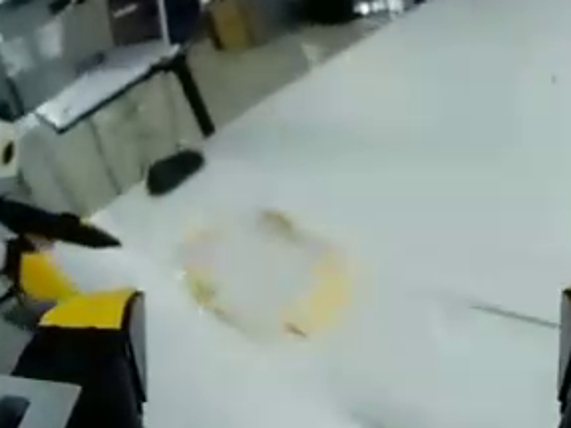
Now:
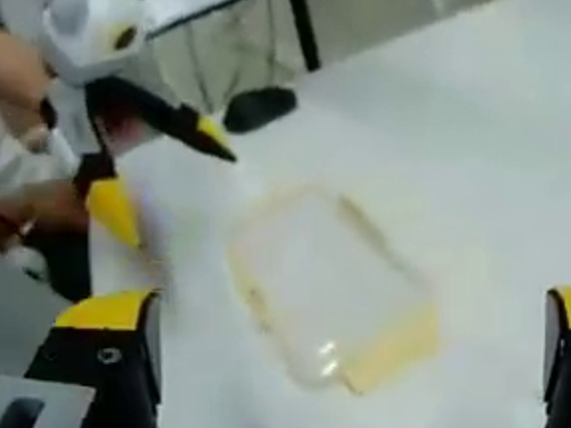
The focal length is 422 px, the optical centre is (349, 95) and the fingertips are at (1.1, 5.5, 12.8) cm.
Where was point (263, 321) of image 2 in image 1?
[218, 309]
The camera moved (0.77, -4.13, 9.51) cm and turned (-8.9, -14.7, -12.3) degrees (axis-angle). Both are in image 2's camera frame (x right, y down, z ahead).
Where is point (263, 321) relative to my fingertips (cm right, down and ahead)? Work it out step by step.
In image 1: (218, 309)
Lens distortion: noticeable, but triangulation still works here
Corrected for the turn = (218, 309) rotated by (8.9, 14.7, 12.3) degrees = (303, 206)
Shift in y = 206 - 321 = -115 px
Pixels from centre = 206 - 95 = 111 px
Depth = (focal length * move down - pixels from centre * move ahead) / shift = (422 * (-4.13) - 111 * 9.51) / (-115) = (-1742.86 - 1055.61) / (-115) = -2798.47 / (-115) = 24.3 cm
Right of the camera ≈ -5.6 cm
Down from the camera ≈ 14.8 cm
Offset = (right, down, depth) - fingertips = (-5.6, 14.8, 24.3) - (1.1, 5.5, 12.8) = (-6.7, 9.3, 11.5) cm
Is that point where the fingertips would close? no
